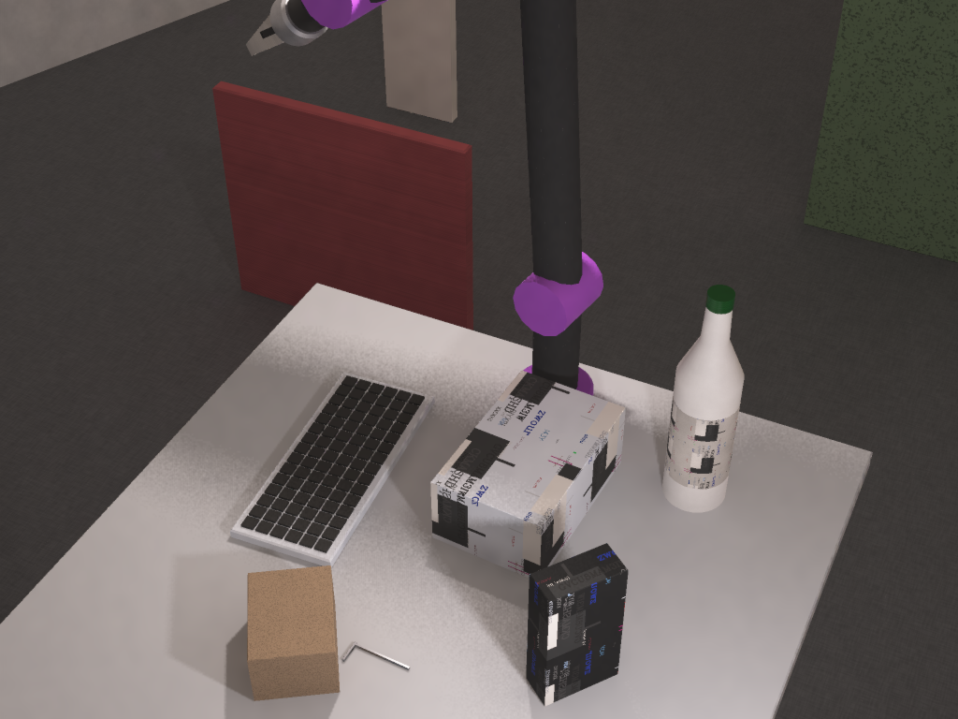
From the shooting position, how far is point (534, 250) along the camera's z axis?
162.8cm

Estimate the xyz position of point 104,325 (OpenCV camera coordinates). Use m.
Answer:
(-0.896, -0.082, 3.329)

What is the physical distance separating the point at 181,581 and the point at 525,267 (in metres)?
2.032

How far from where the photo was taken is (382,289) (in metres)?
3.207

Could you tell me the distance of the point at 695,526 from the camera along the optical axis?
163.7cm

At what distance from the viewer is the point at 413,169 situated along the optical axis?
9.660 ft

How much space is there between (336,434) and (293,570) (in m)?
0.274

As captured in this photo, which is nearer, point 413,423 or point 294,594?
point 294,594

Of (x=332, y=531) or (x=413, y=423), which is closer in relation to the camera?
(x=332, y=531)

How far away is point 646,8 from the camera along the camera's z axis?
4.556 meters

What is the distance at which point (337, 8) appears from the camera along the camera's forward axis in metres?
1.488

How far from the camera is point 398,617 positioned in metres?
1.537

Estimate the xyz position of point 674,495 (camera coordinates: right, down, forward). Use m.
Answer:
(0.232, 0.162, 1.653)

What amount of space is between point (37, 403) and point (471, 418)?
1663mm

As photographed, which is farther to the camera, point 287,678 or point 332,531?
point 332,531

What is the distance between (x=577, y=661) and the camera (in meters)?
1.424

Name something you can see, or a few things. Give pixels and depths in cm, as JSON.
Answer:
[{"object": "bottle", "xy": [704, 412], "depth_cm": 154.9}]

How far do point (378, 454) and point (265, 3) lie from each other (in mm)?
3218
